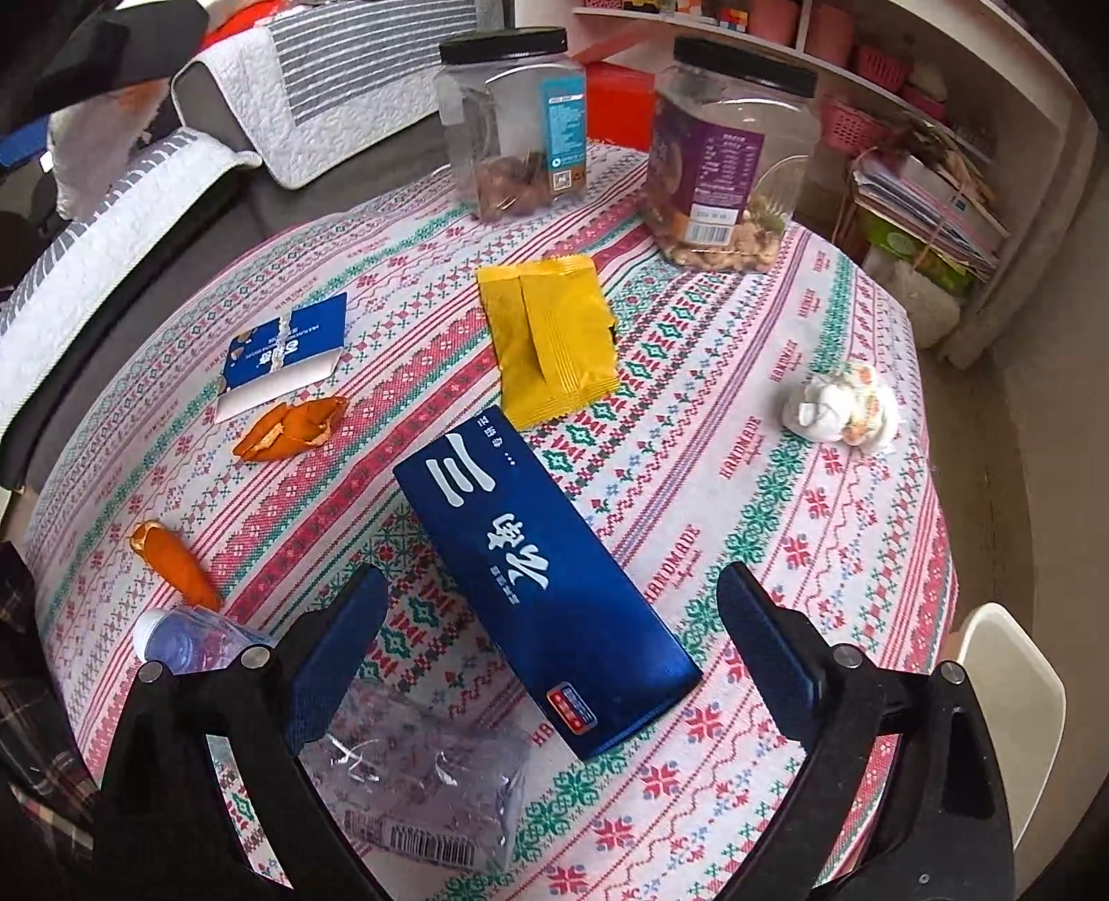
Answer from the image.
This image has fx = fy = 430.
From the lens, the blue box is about 11.4 cm away.
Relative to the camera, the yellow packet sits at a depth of 20.1 cm.
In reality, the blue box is 4.1 cm wide.
